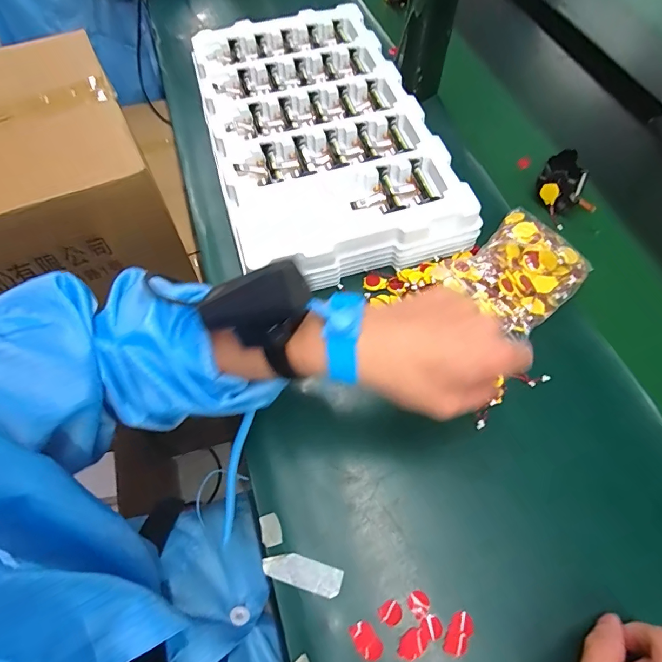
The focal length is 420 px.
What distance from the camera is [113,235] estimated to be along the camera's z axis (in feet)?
1.679

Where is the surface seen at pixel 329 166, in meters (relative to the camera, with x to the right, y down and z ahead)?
(-0.001, -0.178, 0.464)

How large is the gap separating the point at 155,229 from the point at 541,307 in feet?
1.498

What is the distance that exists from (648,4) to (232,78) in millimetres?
1053

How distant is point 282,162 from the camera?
19.17 inches

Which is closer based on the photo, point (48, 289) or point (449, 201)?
point (48, 289)

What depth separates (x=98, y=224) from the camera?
1.608ft

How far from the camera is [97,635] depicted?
8.95 inches

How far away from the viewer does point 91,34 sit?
0.925 meters

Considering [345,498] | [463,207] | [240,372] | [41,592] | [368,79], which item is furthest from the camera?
[368,79]

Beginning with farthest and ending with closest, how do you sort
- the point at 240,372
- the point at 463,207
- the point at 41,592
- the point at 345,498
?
the point at 463,207 → the point at 345,498 → the point at 240,372 → the point at 41,592

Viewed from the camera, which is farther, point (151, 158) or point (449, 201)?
point (151, 158)

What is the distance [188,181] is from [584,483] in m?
0.531

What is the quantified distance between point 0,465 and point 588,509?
409 mm

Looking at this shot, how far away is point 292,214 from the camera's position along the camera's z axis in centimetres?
45.9

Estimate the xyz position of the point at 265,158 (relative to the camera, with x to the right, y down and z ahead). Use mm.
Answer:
(-73, -196, 486)

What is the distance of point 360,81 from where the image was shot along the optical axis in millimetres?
534

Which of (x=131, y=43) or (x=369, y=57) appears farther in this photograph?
(x=131, y=43)

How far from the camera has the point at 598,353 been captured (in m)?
0.388

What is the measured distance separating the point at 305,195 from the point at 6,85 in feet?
1.499

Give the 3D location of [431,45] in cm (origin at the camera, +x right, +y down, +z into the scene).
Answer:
(12.2, -34.5, 51.8)

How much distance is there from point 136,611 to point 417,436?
9.47 inches

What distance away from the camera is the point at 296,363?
0.287m
